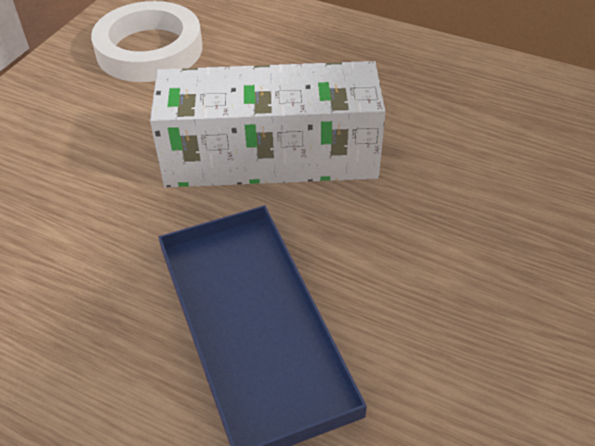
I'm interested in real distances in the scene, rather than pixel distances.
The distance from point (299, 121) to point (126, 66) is 22.9 centimeters.
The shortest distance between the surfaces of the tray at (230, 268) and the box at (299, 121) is 4.0 centimeters.
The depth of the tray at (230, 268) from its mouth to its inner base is 1.4 centimeters.
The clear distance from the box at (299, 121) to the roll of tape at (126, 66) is 8.8 centimeters.
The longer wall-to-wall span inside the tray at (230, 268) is 18.8 centimeters.
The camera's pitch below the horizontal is 48 degrees.
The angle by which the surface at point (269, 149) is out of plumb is 0 degrees.
